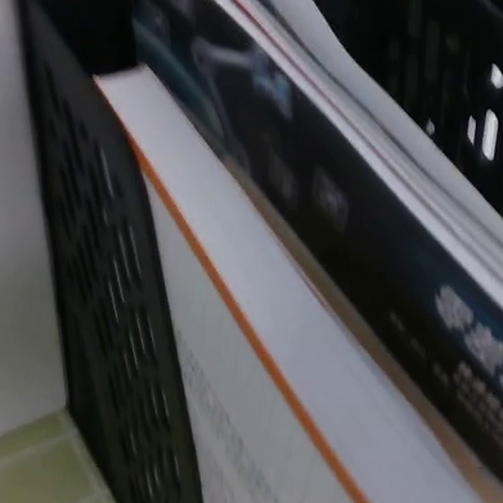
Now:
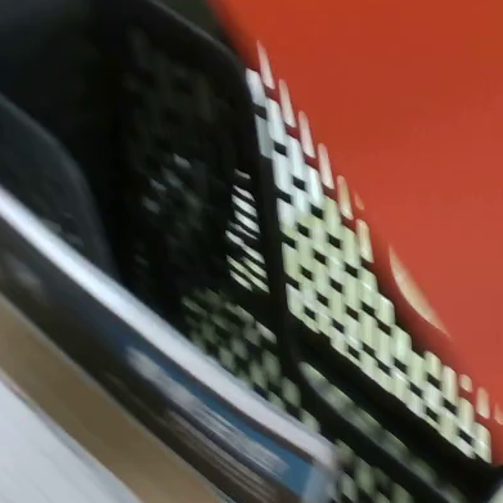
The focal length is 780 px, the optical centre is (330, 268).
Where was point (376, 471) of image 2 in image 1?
out of view
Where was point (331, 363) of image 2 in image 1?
hidden
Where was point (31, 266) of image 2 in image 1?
[345, 187]
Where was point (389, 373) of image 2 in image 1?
out of view
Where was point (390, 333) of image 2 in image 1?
out of view
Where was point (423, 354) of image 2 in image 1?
out of view
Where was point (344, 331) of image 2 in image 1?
out of view
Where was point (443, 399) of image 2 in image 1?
out of view
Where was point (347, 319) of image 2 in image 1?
out of view
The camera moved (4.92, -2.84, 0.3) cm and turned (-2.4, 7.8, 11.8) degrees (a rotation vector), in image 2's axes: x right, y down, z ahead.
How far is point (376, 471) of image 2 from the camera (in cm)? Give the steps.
Same point in image 1: out of view, so can't triangulate
Depth by eye ≈ 42.5 cm
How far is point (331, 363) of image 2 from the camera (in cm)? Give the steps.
Same point in image 1: hidden, so can't triangulate
Depth by eye ≈ 51.1 cm
